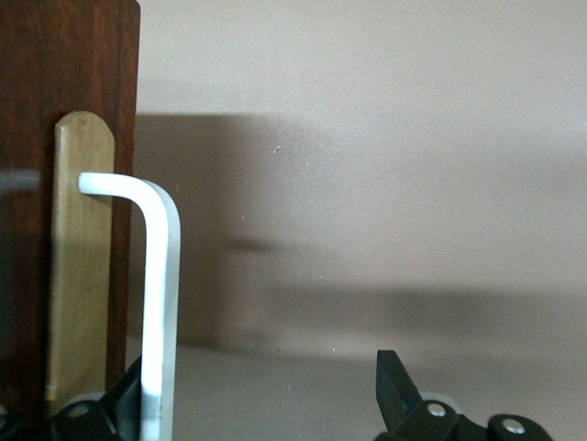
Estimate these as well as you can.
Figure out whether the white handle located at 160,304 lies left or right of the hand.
left
